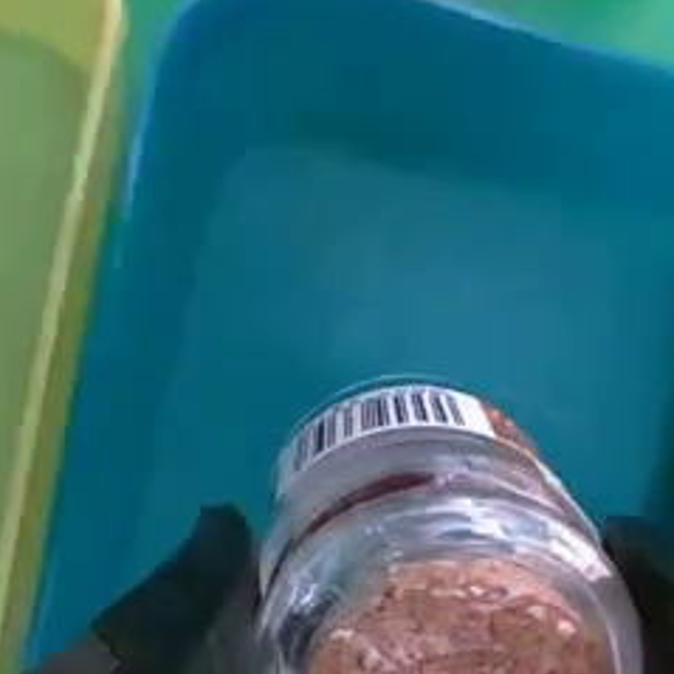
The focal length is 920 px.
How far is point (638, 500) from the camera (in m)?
0.19
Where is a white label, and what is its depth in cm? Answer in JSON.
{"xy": [396, 407], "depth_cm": 10.9}
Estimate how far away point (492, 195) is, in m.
0.18
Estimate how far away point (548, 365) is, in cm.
19.0
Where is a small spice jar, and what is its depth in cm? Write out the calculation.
Pixel: (452, 635)
Edges: (260, 620), (635, 620)
Apparent size = 635 - 260 = 375 px
Actual size ≈ 3.6 cm
Depth = focal length * actual size / apparent size = 920 * 3.6 / 375 = 8.8 cm
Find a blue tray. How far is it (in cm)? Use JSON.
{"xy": [444, 195], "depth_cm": 18.1}
